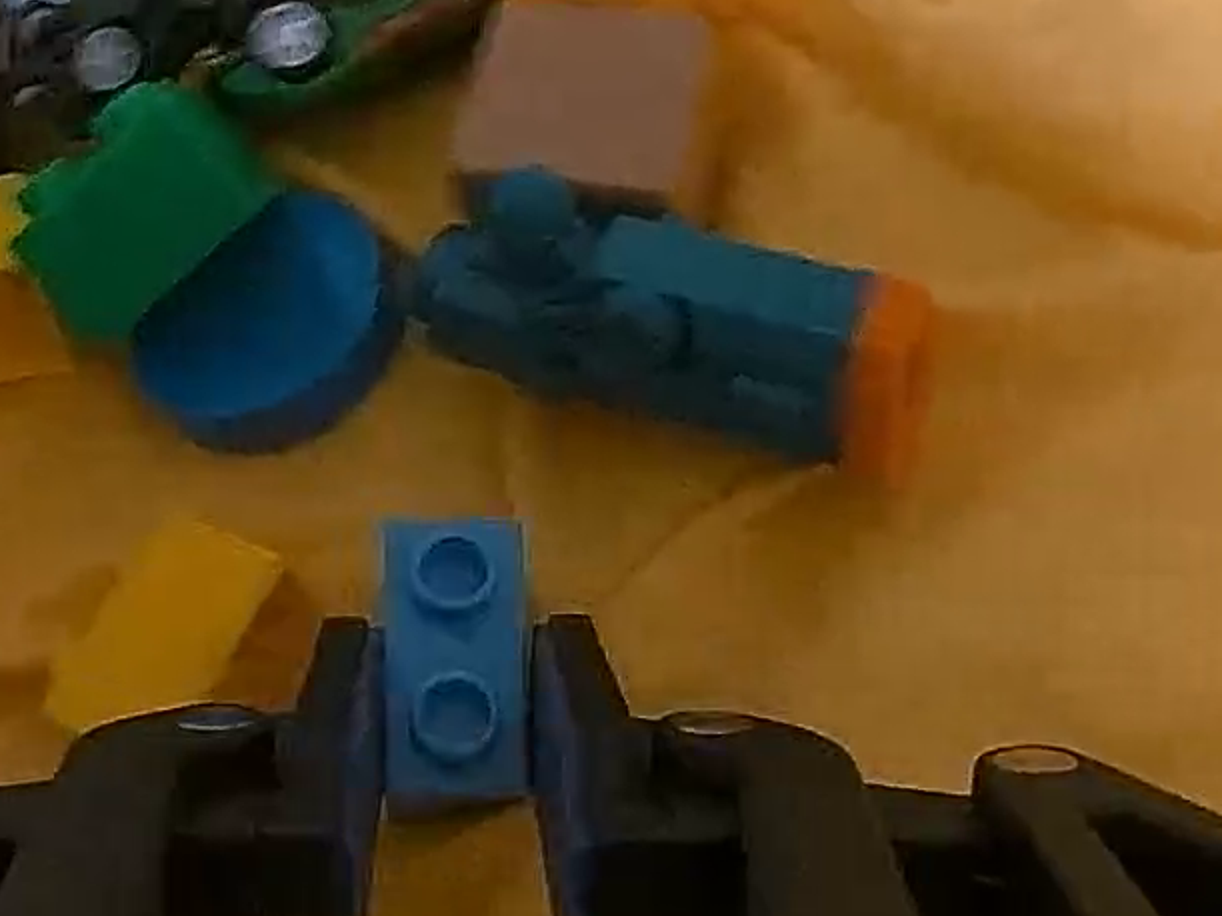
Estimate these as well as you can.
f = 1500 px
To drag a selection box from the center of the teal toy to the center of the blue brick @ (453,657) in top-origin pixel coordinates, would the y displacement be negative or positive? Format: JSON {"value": "positive"}
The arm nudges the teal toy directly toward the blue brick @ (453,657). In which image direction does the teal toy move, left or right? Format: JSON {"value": "left"}
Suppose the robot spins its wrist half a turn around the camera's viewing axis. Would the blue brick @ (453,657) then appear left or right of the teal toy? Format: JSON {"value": "right"}
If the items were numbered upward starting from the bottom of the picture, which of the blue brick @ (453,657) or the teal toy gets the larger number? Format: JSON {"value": "the teal toy"}
